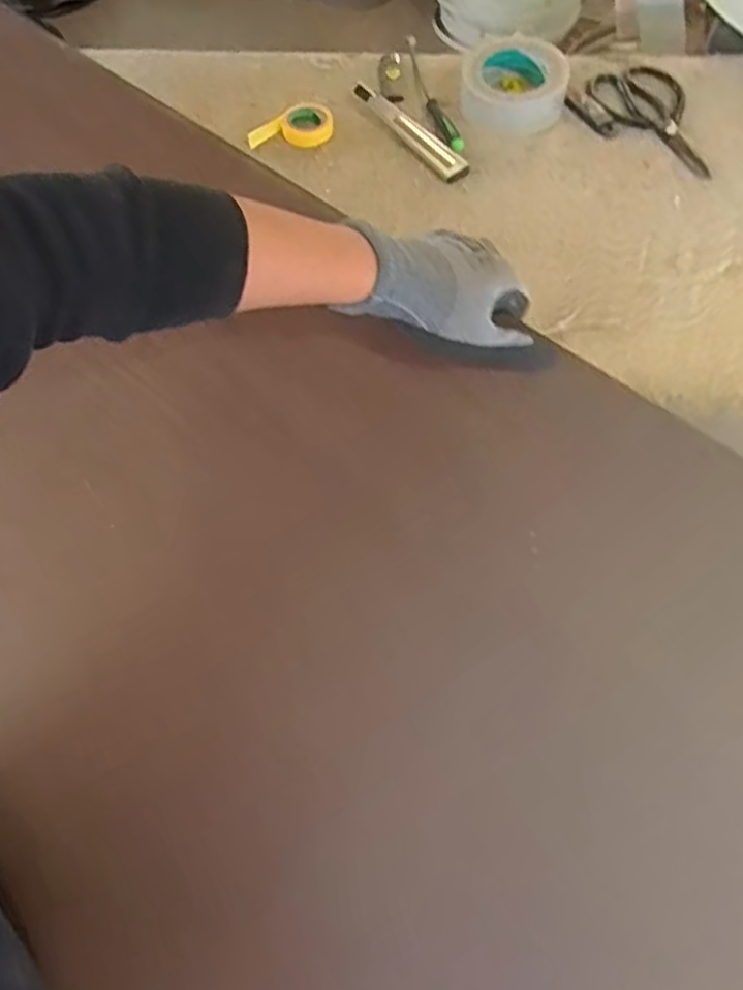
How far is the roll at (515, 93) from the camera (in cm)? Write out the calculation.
Endpoints: (459, 86), (568, 86)
True size ≈ 12.3 cm
Size in the image = 568 - 459 = 109 px
Focal length ≈ 760 px
Distance = focal length × true size / size in the image = 760 × 12.3 / 109 = 85.8 cm
